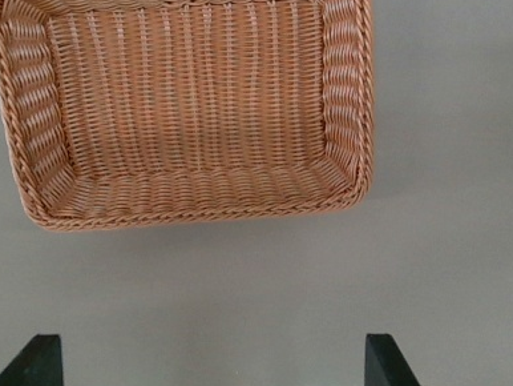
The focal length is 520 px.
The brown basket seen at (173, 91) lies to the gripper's left.
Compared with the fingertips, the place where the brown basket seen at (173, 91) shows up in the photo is higher.
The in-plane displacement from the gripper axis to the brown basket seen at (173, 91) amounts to 6.7cm left and 9.1cm up.
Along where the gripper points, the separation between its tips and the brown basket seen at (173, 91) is 37.8cm.
